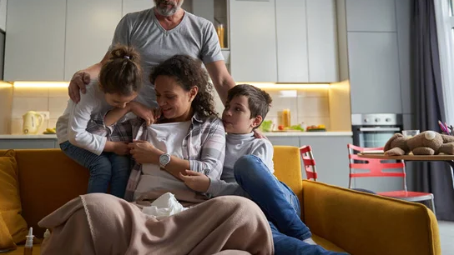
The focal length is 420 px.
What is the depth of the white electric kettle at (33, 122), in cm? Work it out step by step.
Edge pixels: (33, 110), (33, 134)
Real size: about 25.2 cm
Apparent size = 134 - 110 = 24 px
Distance = focal length * real size / apparent size = 420 * 25.2 / 24 = 441.0 cm
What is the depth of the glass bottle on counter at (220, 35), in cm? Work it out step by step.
Edge pixels: (221, 22), (221, 47)
Real size: about 28.7 cm
Apparent size = 47 - 22 = 25 px
Distance = focal length * real size / apparent size = 420 * 28.7 / 25 = 482.2 cm
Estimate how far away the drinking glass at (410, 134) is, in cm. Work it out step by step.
Edge pixels: (401, 133), (420, 132)
Real size: about 12.4 cm
Apparent size = sqrt((420 - 401)^2 + (133 - 132)^2) = 19 px
Distance = focal length * real size / apparent size = 420 * 12.4 / 19 = 274.1 cm
